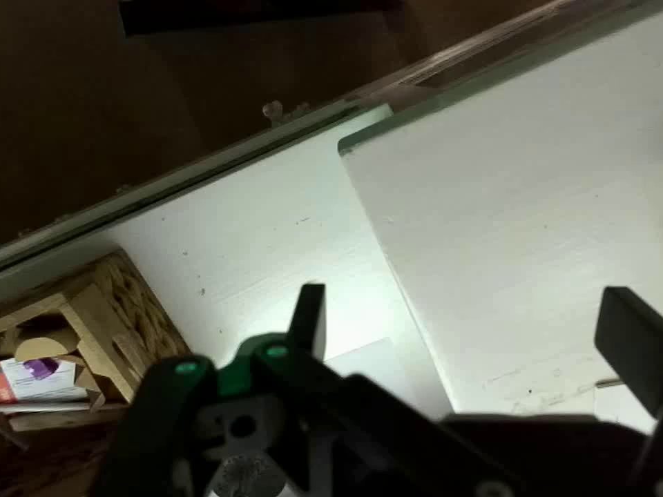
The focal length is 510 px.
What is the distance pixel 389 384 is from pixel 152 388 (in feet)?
1.710

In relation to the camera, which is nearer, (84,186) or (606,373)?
(606,373)

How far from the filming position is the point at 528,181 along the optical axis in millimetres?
453

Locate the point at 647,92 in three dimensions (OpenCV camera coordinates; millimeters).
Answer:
(278, -138, 430)

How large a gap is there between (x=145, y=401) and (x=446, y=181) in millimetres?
388

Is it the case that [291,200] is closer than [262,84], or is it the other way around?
[291,200]

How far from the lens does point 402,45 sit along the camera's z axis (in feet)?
4.234

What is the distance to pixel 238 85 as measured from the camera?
4.321 ft

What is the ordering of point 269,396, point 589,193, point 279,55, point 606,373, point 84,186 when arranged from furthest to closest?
point 84,186 → point 279,55 → point 606,373 → point 589,193 → point 269,396

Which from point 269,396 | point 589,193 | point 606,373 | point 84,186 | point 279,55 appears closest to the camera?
point 269,396

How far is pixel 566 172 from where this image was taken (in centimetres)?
45.1

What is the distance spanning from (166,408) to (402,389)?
0.534m

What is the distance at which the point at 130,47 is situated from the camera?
129.2cm

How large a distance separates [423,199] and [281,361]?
36.2 centimetres

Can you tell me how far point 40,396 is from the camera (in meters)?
0.575

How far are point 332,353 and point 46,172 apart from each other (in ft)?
3.759

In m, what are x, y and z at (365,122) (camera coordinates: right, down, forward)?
(0.034, -0.125, 0.500)

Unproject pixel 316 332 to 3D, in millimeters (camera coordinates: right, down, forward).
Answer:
(-4, 22, 133)

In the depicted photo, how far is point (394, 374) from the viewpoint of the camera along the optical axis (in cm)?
59.1

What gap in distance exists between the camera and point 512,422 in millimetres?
94

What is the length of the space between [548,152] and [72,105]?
1.263 metres

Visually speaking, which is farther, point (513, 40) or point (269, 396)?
point (513, 40)

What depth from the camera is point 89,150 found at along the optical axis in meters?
1.369
